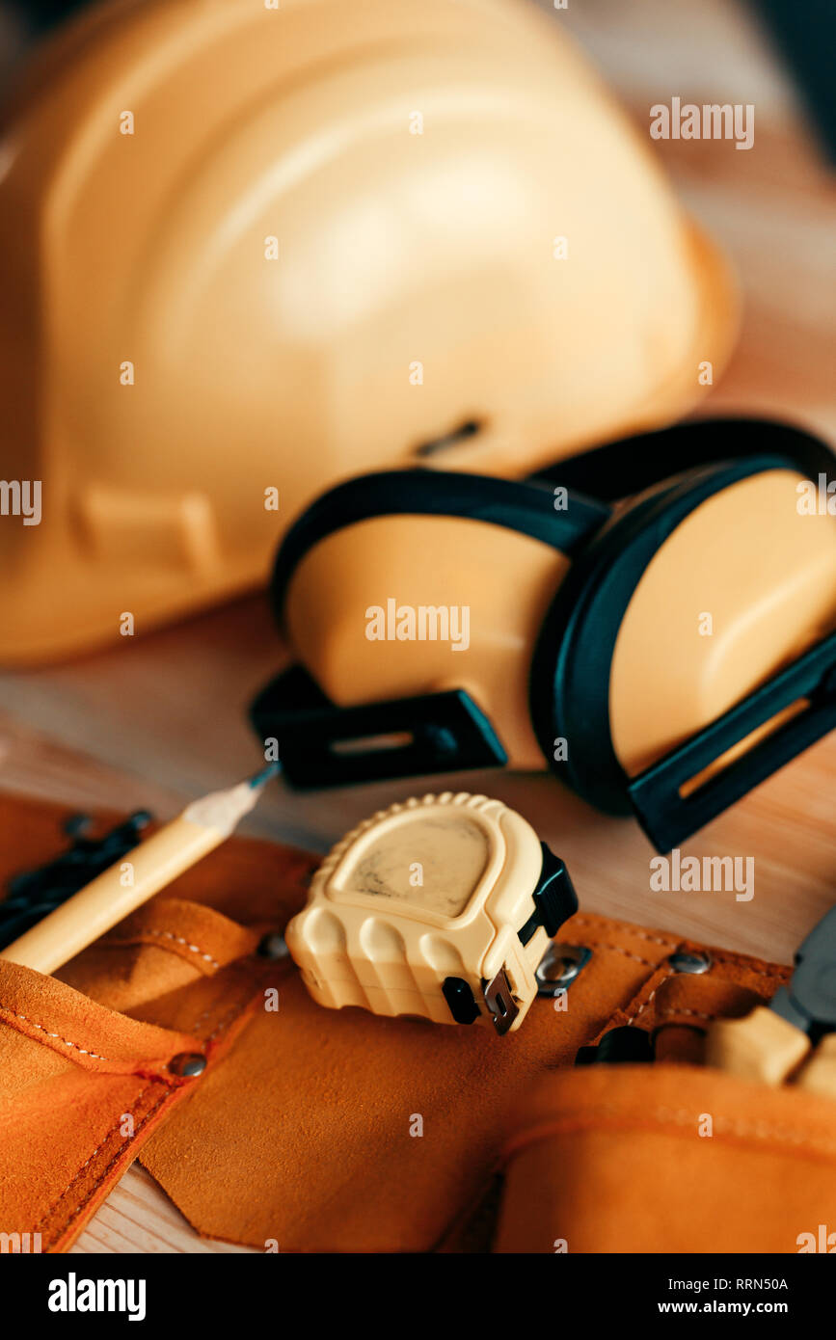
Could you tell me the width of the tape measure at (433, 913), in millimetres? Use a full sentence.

Edge to edge, the tape measure at (433, 913) spans 72 mm.

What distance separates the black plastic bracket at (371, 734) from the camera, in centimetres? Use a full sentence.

Measured from the camera, the black plastic bracket at (371, 734) is 49.6 cm away.

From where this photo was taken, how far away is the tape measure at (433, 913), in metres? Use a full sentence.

The distance between the lens and the tape measure at (433, 913) is 0.411 m.

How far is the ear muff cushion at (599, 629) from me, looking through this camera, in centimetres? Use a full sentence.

The z-distance from the camera to the ear muff cushion at (599, 629) is 45.3 cm.

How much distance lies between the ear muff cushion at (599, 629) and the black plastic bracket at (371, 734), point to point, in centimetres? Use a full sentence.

Measured point to point, the ear muff cushion at (599, 629) and the black plastic bracket at (371, 734) are 8.2 cm apart.

